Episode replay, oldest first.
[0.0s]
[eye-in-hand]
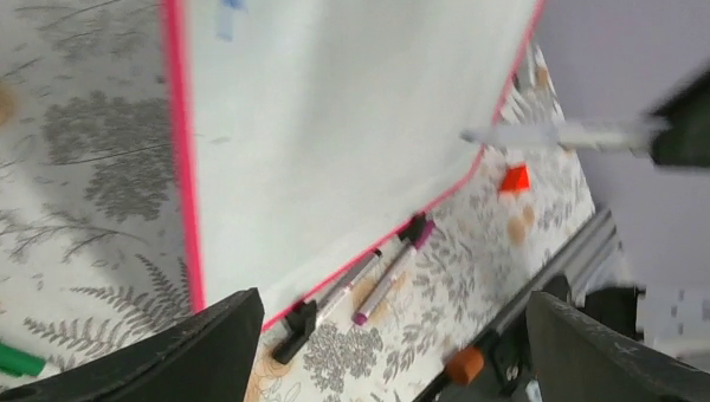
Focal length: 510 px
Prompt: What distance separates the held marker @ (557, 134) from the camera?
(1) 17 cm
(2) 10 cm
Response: 1

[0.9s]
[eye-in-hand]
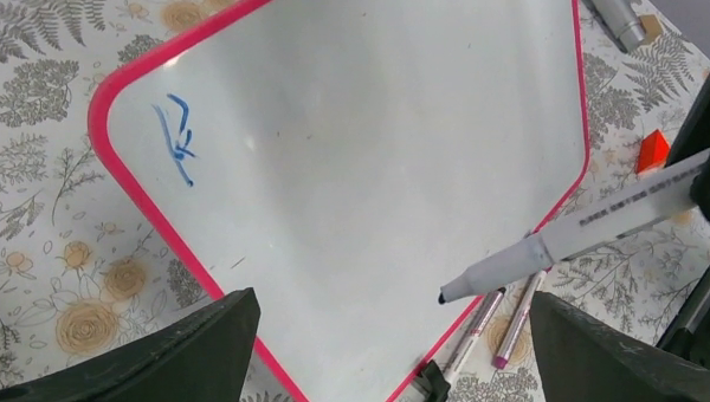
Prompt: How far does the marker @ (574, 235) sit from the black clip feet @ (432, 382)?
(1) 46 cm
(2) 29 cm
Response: 2

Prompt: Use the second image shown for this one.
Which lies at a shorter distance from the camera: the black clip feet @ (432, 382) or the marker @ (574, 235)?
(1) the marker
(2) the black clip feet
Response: 1

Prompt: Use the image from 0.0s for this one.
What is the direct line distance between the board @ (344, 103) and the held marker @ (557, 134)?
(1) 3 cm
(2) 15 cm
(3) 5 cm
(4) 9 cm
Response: 2

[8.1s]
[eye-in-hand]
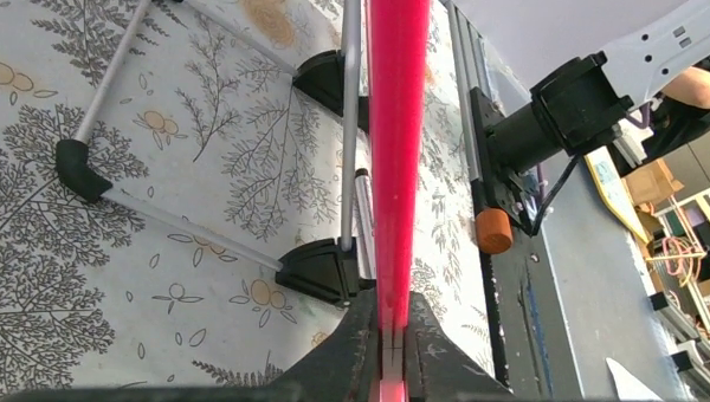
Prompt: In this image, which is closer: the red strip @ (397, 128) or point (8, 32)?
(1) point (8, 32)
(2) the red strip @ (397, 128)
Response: 2

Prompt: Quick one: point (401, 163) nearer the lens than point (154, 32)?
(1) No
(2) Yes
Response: 2

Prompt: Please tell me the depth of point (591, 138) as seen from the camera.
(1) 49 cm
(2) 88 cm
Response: 1

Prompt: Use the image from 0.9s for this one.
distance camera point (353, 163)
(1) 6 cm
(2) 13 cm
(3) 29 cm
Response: 3

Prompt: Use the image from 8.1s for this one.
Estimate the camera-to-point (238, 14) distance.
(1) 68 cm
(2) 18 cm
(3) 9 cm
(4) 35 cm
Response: 4

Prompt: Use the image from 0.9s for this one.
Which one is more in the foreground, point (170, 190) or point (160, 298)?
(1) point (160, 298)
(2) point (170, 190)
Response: 2

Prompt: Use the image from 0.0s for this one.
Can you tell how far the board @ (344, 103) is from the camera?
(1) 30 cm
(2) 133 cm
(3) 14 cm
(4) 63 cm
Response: 1

